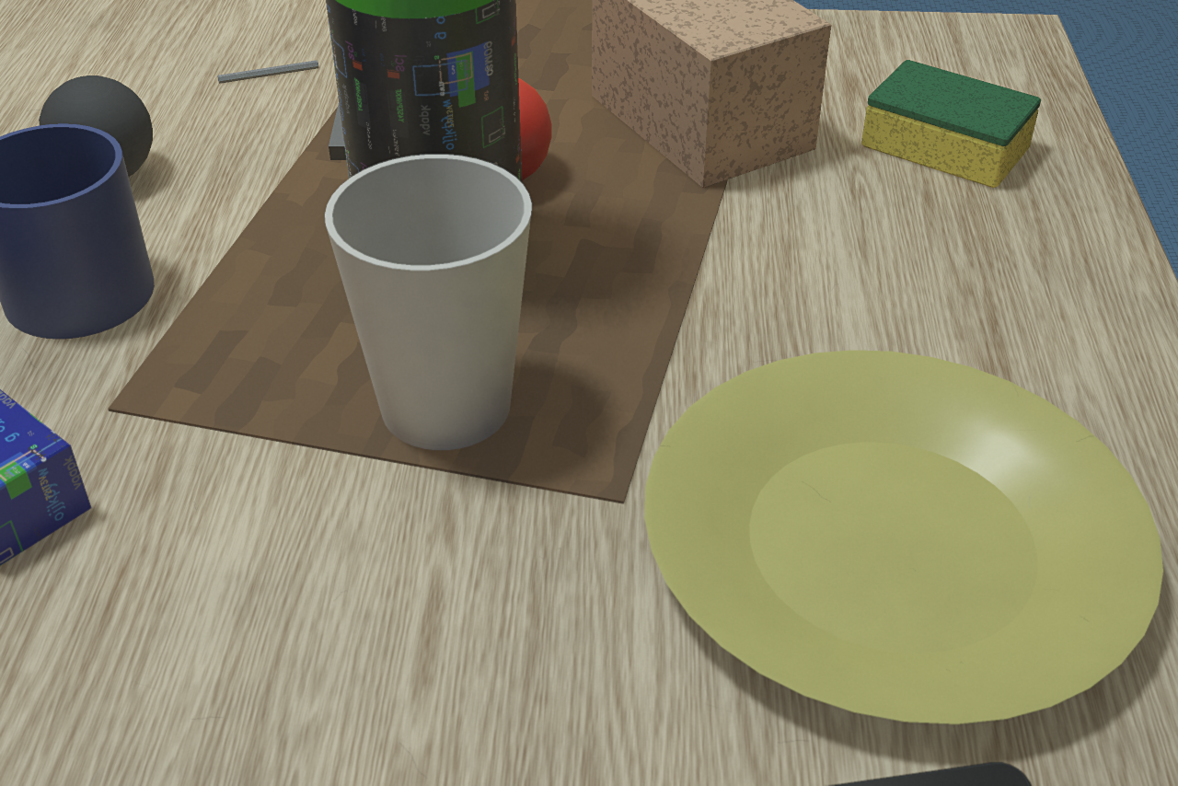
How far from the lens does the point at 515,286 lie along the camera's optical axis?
0.59m

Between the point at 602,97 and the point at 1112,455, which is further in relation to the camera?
the point at 602,97

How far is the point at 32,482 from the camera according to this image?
1.885 ft

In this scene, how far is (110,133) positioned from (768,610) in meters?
0.45

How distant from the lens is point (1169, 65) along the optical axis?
8.869 feet

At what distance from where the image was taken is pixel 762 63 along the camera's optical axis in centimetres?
76.2

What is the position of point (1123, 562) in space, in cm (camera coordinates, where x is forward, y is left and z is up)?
(56.3, -21.5, -6.8)

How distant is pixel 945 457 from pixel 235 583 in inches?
12.31

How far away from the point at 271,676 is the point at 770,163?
1.407ft

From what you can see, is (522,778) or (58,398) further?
(58,398)

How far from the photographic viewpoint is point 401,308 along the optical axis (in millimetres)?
567

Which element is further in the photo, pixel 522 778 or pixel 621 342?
pixel 621 342

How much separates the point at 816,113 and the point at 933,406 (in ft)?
0.78

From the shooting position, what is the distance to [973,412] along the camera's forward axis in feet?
2.08

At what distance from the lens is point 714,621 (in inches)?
21.09

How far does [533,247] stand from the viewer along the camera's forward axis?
751 mm

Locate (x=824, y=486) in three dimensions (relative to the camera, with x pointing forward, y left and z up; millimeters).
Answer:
(612, -103, -41)

